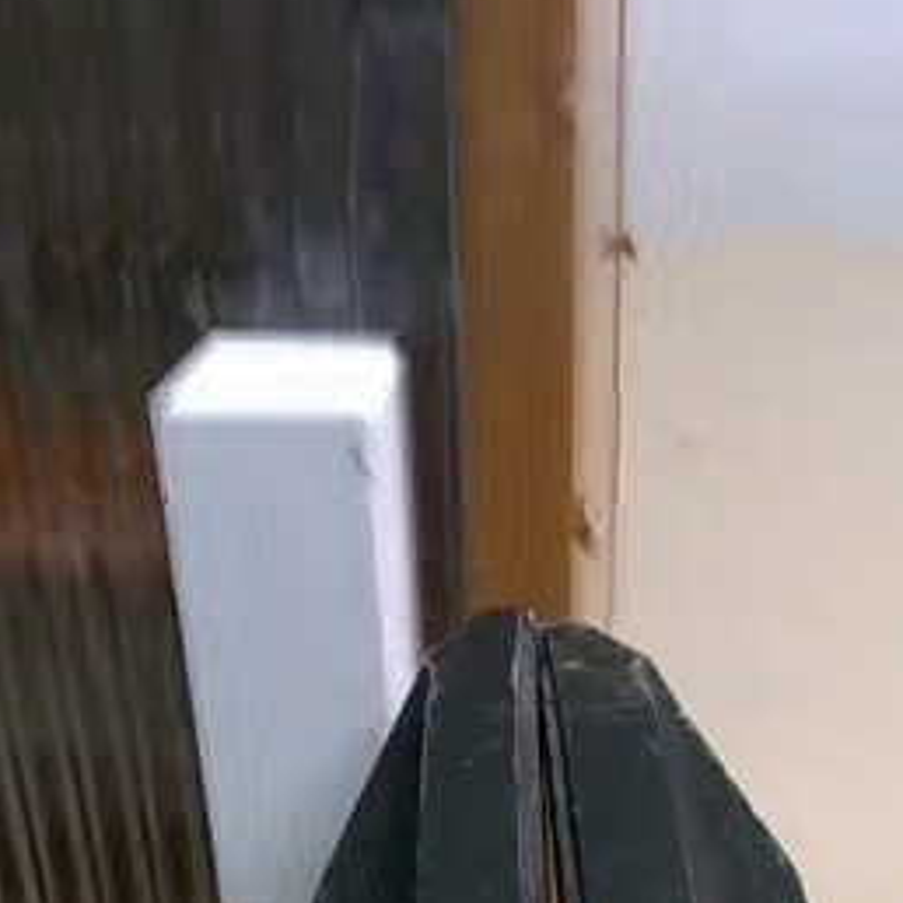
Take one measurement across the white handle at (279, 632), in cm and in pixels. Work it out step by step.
Actual size ~ 2.1 cm
Opposite edges: (182, 639), (423, 624)
Size in pixels = sqrt((423 - 182)**2 + (639 - 624)**2) = 241 px
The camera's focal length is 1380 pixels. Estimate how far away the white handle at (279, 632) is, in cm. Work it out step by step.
Distance from the camera = focal length * actual size / size in pixels = 1380 * 2.1 / 241 = 12.0 cm
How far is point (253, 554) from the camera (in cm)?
11.2
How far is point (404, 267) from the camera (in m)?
0.114
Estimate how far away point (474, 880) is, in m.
0.075
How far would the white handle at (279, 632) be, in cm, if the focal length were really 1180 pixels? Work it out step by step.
Distance from the camera = focal length * actual size / size in pixels = 1180 * 2.1 / 241 = 10.3 cm
